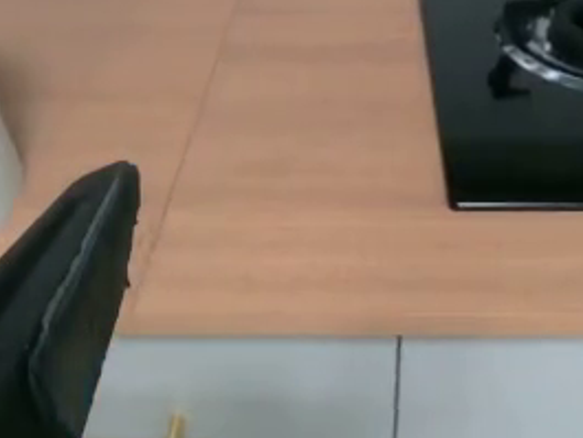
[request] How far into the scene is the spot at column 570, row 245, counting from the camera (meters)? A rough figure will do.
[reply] 0.45 meters
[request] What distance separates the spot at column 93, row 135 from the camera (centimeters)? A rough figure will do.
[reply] 56 centimeters
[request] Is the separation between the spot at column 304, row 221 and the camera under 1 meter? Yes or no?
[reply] yes
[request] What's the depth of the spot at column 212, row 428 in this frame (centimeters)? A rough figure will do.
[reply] 51 centimeters
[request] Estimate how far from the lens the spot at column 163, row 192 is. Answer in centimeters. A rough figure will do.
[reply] 50 centimeters
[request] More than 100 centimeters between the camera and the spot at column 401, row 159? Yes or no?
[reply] no
